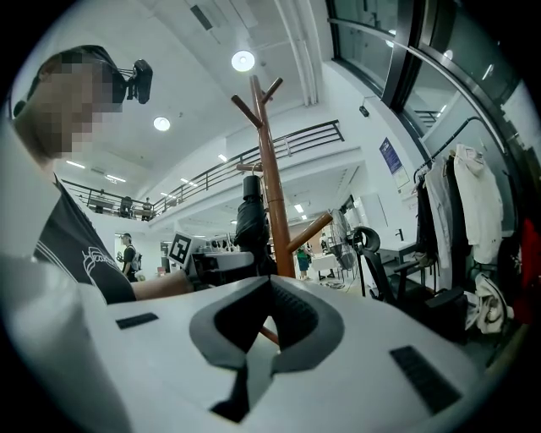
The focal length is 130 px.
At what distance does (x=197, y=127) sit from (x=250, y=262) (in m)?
5.129

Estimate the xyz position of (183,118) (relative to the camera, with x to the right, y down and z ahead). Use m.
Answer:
(-2.876, -3.163, 3.116)

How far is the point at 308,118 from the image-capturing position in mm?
2847

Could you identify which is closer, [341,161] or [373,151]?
[373,151]

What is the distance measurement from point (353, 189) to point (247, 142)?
3.216 meters

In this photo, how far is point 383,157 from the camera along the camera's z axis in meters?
1.424

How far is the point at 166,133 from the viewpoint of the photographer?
3.335m

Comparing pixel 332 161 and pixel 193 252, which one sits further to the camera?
pixel 332 161

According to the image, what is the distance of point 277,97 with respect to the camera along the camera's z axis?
2992 millimetres

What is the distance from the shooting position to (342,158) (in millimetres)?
2175

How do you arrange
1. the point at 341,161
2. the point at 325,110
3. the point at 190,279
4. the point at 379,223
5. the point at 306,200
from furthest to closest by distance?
the point at 306,200 > the point at 325,110 > the point at 341,161 > the point at 379,223 > the point at 190,279

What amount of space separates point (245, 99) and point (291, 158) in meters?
2.739

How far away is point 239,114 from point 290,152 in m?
2.374

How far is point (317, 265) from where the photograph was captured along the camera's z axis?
3.590 m

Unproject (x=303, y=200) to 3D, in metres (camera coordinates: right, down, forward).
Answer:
(1.131, -0.492, 4.355)

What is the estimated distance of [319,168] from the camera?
7.610ft

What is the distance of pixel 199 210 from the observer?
322.5 cm
